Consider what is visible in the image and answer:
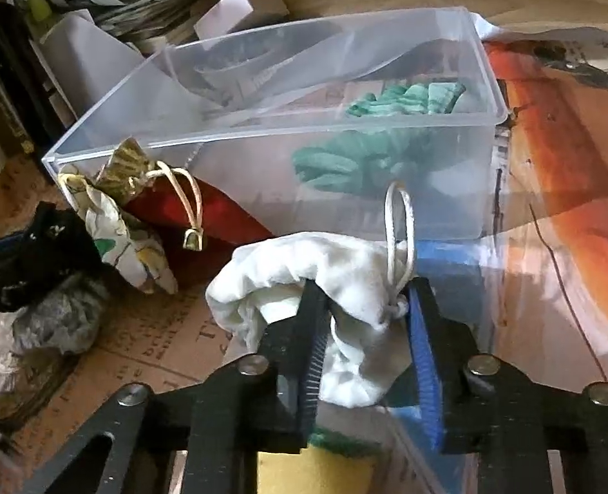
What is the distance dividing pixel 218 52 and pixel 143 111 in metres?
0.08

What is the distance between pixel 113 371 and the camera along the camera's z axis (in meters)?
0.18

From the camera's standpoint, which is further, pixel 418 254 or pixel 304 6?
pixel 304 6

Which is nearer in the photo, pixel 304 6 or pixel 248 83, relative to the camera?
pixel 248 83

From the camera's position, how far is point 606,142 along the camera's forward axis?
0.20m

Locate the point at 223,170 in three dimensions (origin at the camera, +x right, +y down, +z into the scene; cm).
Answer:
(-3.9, -3.5, 18.2)

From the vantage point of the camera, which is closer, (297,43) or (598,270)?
(598,270)

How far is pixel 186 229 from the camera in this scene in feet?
0.62

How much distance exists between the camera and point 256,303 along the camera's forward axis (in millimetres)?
132

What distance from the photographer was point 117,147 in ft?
0.58

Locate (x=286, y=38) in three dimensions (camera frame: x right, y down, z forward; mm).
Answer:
(-17, -158, 276)

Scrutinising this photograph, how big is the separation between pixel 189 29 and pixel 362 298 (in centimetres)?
36.7

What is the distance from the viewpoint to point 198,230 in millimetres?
175

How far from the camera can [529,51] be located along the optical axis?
302 millimetres

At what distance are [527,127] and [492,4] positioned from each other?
157 millimetres

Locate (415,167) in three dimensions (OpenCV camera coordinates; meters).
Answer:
(0.046, -0.033, 0.157)

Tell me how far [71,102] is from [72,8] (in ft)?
0.35

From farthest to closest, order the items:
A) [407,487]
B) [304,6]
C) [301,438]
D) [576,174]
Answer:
[304,6], [576,174], [407,487], [301,438]

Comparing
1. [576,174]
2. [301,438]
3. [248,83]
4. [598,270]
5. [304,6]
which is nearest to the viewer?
[301,438]

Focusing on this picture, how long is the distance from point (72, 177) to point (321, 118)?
0.19m

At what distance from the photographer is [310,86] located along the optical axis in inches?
12.68

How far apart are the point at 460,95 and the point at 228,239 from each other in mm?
155

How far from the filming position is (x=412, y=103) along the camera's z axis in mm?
225
